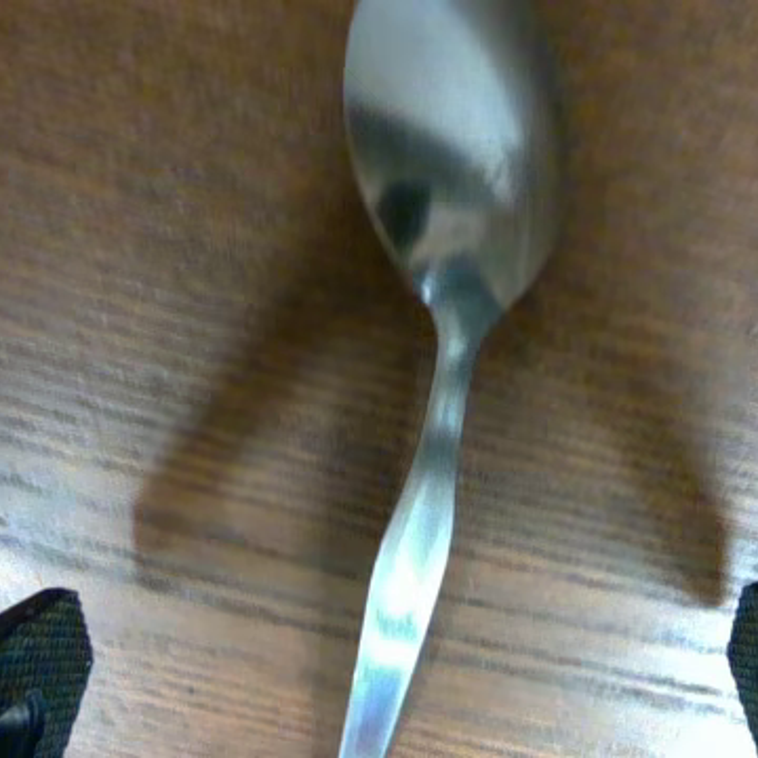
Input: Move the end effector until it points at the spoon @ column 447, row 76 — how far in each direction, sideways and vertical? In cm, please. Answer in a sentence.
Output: The move is 0.5 cm to the right and 6.9 cm up.
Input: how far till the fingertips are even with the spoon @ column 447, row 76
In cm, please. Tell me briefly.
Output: Estimated 1.5 cm.
